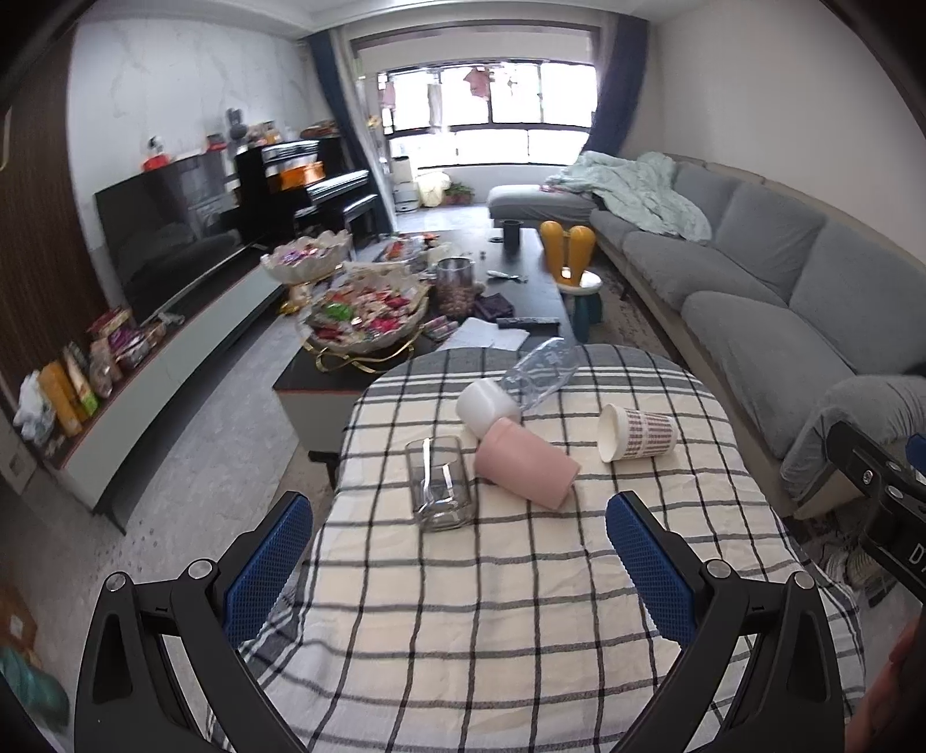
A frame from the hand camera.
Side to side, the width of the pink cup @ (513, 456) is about 6.7 cm.
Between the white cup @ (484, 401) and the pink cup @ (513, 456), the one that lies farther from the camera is the white cup.
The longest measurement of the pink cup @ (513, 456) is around 10.7 cm.
